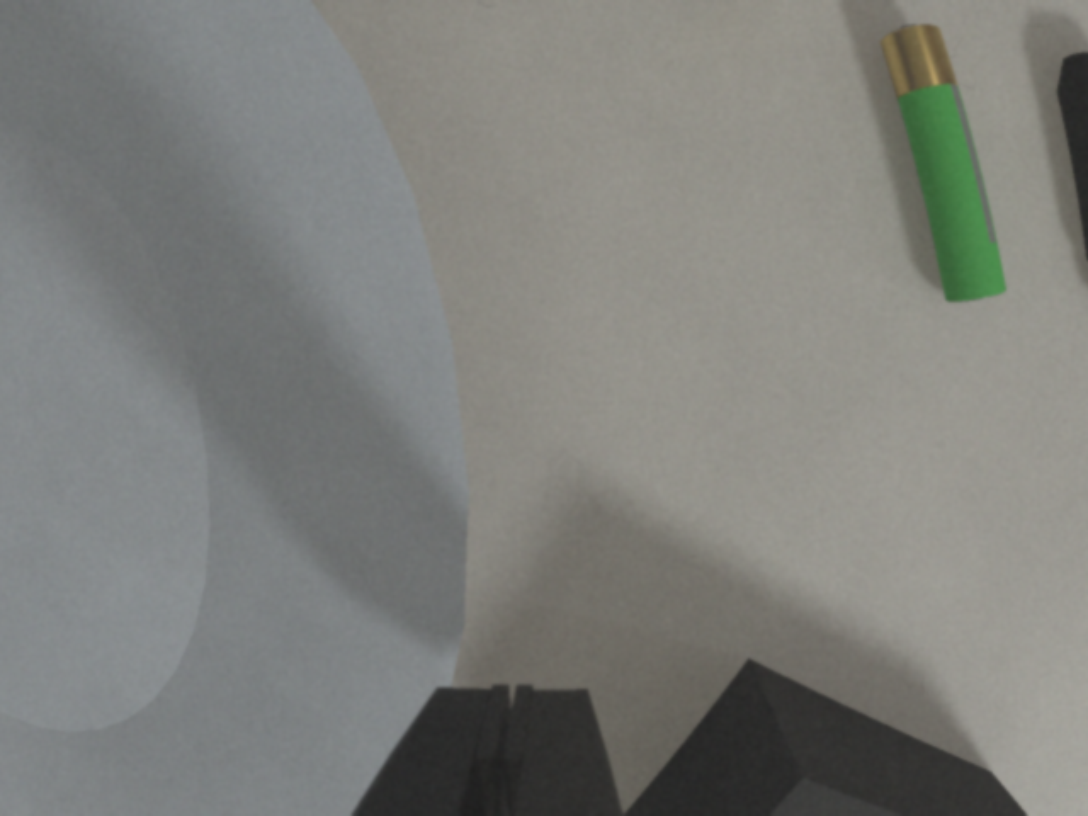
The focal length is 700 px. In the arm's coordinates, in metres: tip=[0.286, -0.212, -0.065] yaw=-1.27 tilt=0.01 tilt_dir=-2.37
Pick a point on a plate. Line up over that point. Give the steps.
Plate: pixel (160, 415)
Going straight down, the gripper lands at: (532, 627)
Gap right in the picture ~ -0.062 m
Gap up in the picture ~ 0.037 m
Picture right, in the arm's axes = (cos(yaw), sin(yaw)) = (cos(-1.27), sin(-1.27)) = (0.296, -0.955)
Picture up, in the arm's axes = (-sin(yaw), cos(yaw)) = (0.955, 0.296)
Move = gap right * picture right + gap up * picture up = -0.062 * (0.296, -0.955) + 0.037 * (0.955, 0.296) = (0.017, 0.070) m
Goal = tip + move = (0.286, -0.212) + (0.017, 0.070) = (0.303, -0.142) m
Distance to move = sqrt(0.017**2 + 0.070**2) = 0.072 m
Lined up before the move (within 0.02 m)? 0.072 >= 0.02, so no
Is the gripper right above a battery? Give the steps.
Battery: pixel (946, 162)
Going straight down, the gripper lands at: (532, 627)
Gap right in the picture ~ 0.064 m
Gap up in the picture ~ 0.075 m
Picture right, in the arm's axes = (cos(yaw), sin(yaw)) = (cos(-1.27), sin(-1.27)) = (0.296, -0.955)
Picture up, in the arm's axes = (-sin(yaw), cos(yaw)) = (0.955, 0.296)
Move = gap right * picture right + gap up * picture up = 0.064 * (0.296, -0.955) + 0.075 * (0.955, 0.296) = (0.091, -0.039) m
Goal = tip + move = (0.286, -0.212) + (0.091, -0.039) = (0.377, -0.251) m
Distance to move = sqrt(0.091**2 + (-0.039)**2) = 0.099 m
Lined up (within 0.02 m)? 0.099 >= 0.02, so no
